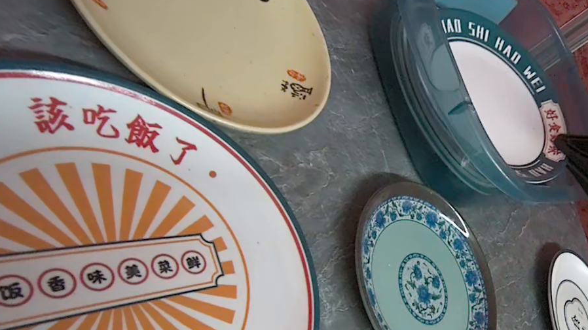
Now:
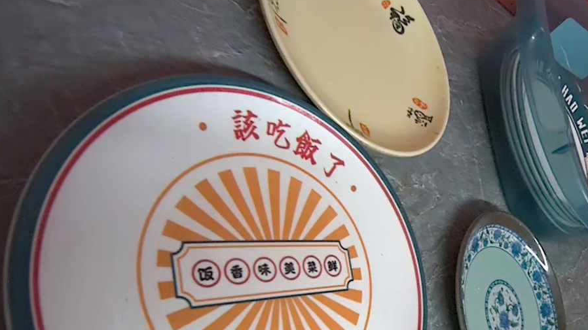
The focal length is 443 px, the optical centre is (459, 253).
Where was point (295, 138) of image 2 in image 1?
[125, 124]
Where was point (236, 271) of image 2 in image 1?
[56, 283]
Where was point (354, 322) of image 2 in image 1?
[229, 320]
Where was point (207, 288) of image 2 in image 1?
[15, 307]
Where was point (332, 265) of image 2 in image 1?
[193, 262]
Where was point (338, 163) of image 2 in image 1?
[189, 148]
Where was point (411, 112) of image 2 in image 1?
[286, 86]
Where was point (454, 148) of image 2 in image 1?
[347, 121]
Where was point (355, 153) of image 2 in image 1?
[209, 135]
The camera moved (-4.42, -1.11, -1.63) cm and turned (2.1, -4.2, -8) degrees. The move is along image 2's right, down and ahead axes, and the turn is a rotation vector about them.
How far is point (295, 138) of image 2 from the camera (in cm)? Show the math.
Match in image 1: (125, 124)
Lens distortion: small, but non-square pixels can throw off triangulation
Depth ≈ 23.5 cm
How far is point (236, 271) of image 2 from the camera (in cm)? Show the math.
Match in image 1: (56, 283)
Lens distortion: small
Corrected for the turn = (56, 283) rotated by (-2.1, 4.2, 8) degrees = (110, 246)
Disparity in x = 110 − 236 = -126 px
Pixels from centre = 110 − 459 = -349 px
Depth = (focal length × move right − pixels from centre × move ahead) / disparity = (443 × (-4.42) − (-349) × (-1.63)) / (-126) = (-1958.06 − 568.87) / (-126) = -2526.93 / (-126) = 20.1 cm
